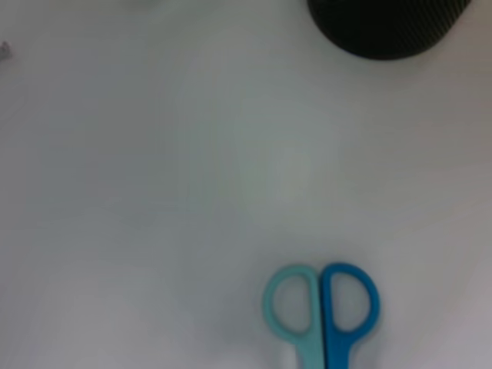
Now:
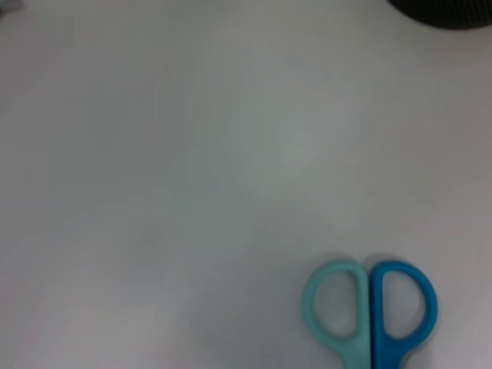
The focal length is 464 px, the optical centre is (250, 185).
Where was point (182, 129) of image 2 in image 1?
[153, 157]
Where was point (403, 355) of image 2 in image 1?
[352, 345]
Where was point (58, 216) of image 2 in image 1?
[45, 238]
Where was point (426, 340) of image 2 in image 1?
[371, 332]
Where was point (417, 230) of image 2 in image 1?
[360, 235]
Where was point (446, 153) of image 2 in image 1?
[382, 167]
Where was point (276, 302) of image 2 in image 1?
[240, 305]
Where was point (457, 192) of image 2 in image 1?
[393, 201]
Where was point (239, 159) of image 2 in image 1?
[203, 181]
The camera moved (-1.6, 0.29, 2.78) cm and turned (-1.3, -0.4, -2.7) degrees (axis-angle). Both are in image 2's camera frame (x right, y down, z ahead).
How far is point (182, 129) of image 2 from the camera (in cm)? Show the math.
Same point in image 1: (153, 157)
Lens distortion: small
Without the rotation = (153, 157) rotated by (1.3, 0.4, 2.7) degrees = (158, 142)
Parallax in x = 158 − 182 = -24 px
Pixels from centre = 158 − 250 = -92 px
Depth = (focal length × move right − pixels from centre × move ahead) / parallax = (464 × (-1.6) − (-92) × 2.78) / (-24) = (-742.4 − (-255.76)) / (-24) = -486.64 / (-24) = 20.3 cm
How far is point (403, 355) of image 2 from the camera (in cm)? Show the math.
Same point in image 1: (352, 345)
Lens distortion: small
Without the rotation = (352, 345) rotated by (1.3, 0.4, 2.7) degrees = (347, 338)
Parallax in x = 347 − 403 = -56 px
Pixels from centre = 347 − 250 = 97 px
Depth = (focal length × move right − pixels from centre × move ahead) / parallax = (464 × (-1.6) − 97 × 2.78) / (-56) = (-742.4 − 269.66) / (-56) = -1012.06 / (-56) = 18.1 cm
